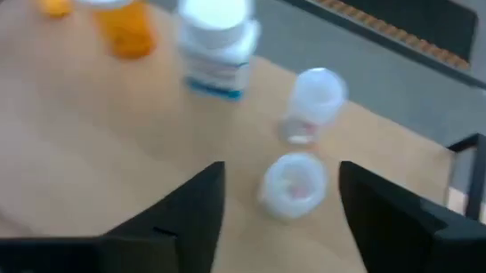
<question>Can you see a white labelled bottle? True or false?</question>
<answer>true</answer>
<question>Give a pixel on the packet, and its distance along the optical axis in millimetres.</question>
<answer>This image doesn't seem to have a packet in it.</answer>
